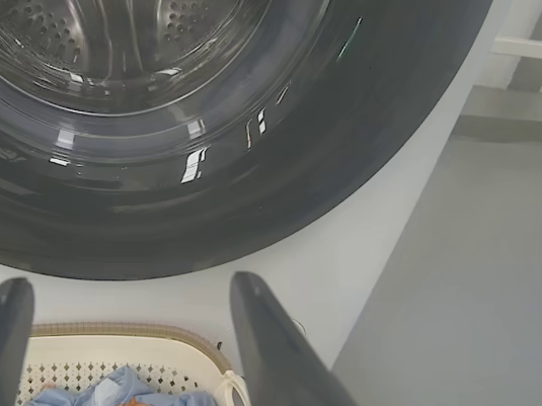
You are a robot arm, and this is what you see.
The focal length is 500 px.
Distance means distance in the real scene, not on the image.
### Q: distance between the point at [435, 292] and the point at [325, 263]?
15.5 inches

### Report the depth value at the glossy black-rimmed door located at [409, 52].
14.1 inches

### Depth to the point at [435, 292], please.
33.2 inches

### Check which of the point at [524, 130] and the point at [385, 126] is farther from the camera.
The point at [524, 130]

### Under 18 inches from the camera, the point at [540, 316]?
No

